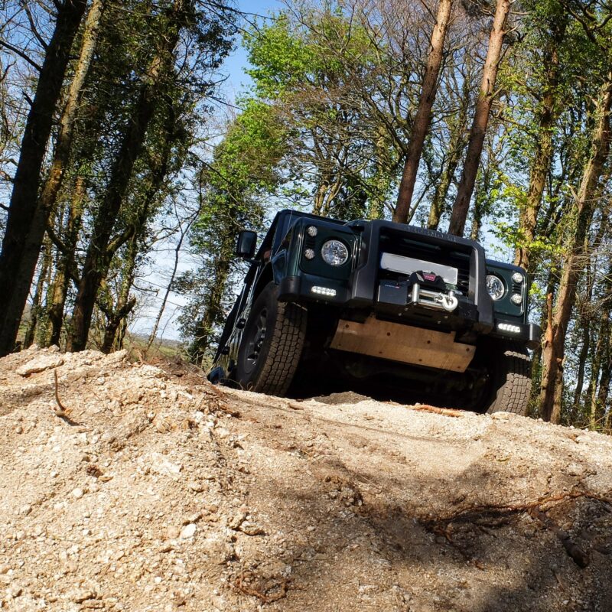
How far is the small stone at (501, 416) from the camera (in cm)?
506.6
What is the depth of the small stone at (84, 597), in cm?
227.9
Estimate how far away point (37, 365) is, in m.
4.230
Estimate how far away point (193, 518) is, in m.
2.732
